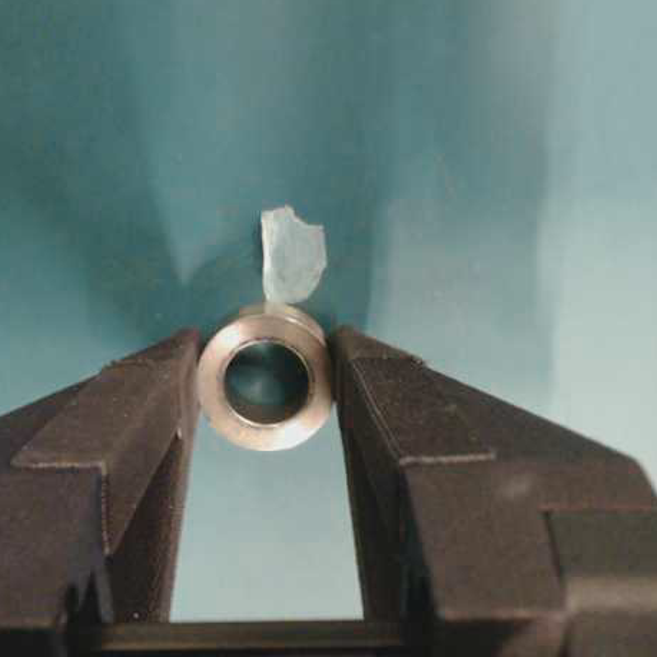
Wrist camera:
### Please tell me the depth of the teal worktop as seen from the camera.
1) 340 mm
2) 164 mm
2

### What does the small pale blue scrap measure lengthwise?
17 mm

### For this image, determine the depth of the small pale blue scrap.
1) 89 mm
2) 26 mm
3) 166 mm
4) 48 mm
3

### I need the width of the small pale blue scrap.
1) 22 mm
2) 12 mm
2

